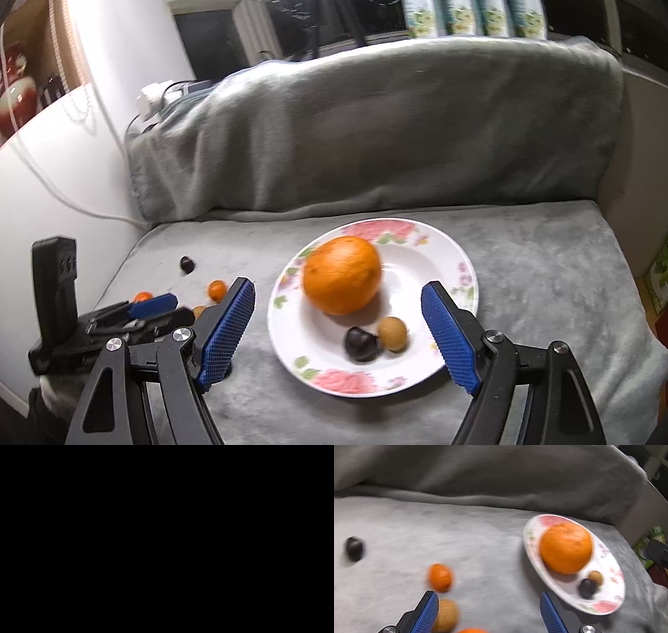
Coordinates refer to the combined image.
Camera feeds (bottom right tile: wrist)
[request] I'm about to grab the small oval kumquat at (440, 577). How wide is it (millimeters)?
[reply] Around 25 millimeters
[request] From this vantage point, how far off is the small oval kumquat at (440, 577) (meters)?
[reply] Around 0.166 meters
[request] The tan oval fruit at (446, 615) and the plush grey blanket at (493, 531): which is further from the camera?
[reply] The plush grey blanket
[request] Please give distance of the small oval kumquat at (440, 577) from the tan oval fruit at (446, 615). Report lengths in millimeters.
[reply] Around 40 millimeters
